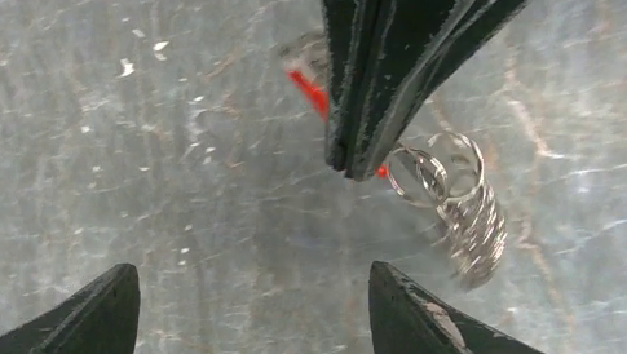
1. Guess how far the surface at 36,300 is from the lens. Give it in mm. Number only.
332
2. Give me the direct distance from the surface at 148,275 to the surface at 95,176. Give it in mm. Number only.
70
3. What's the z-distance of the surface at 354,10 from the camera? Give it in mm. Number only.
116
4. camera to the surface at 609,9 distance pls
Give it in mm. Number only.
297
